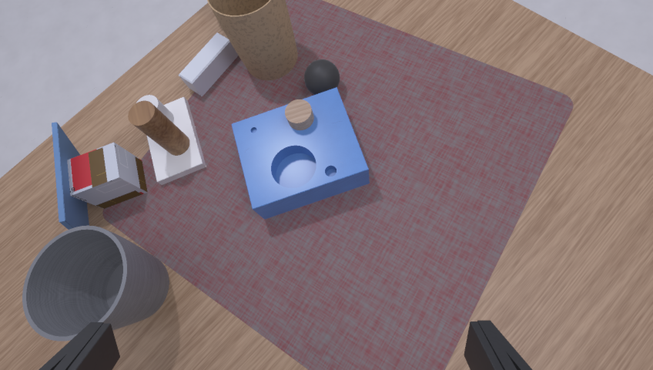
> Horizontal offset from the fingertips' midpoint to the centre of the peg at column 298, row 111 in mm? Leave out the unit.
197
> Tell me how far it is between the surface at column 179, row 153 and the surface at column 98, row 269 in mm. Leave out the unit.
140
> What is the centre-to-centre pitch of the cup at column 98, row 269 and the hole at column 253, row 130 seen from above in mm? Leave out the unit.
196
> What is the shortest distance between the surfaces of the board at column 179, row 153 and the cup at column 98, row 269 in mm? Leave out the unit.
75
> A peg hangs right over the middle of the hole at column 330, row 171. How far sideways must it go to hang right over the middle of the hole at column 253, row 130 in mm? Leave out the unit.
93
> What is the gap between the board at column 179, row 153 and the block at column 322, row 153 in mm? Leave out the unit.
49
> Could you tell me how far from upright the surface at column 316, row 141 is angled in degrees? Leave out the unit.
90
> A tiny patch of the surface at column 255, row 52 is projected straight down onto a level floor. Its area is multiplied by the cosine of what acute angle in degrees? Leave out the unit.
88
